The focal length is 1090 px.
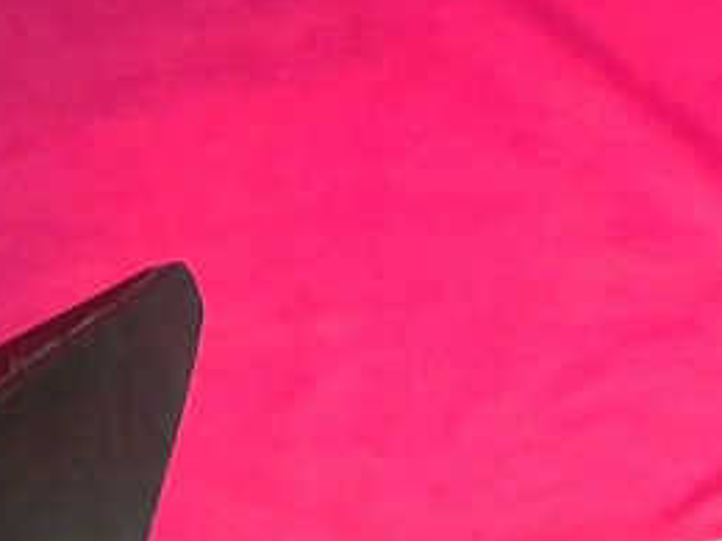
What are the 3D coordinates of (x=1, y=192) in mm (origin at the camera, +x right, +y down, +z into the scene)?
(-82, -19, 265)

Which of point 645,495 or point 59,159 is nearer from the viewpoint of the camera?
point 59,159

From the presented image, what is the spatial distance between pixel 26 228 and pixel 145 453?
0.473ft

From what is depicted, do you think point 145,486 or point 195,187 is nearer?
point 145,486

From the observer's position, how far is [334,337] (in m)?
0.294

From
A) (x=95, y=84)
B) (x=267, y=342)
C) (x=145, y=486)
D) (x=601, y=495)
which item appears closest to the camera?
(x=145, y=486)

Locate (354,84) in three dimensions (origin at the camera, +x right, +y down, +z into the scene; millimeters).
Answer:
(-1, -44, 256)

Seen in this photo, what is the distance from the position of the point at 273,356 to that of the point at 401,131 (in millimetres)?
72

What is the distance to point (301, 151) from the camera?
264 millimetres

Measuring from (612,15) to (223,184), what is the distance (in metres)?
0.101

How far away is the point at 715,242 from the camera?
0.288m

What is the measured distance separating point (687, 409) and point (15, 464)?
9.74 inches

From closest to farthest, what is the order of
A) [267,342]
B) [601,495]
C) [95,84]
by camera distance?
[95,84], [267,342], [601,495]

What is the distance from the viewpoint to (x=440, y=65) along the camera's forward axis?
0.837ft

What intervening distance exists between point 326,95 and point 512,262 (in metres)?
0.068

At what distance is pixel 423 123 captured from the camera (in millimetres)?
263

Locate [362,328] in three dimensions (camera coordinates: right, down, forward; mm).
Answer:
(1, 15, 293)

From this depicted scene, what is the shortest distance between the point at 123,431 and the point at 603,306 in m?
0.188

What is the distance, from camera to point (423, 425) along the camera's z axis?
0.312 m

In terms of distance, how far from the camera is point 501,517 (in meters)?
0.333

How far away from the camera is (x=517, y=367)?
0.304m

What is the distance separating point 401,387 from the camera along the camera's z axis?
0.997 ft
